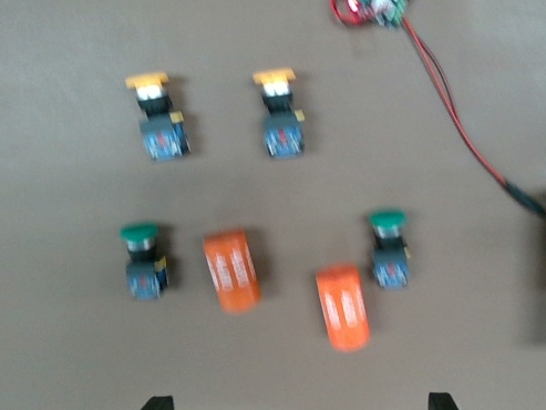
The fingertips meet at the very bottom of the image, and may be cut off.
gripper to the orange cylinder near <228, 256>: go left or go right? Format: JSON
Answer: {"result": "left"}
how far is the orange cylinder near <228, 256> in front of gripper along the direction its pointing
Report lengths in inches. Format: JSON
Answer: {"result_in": 11.1}
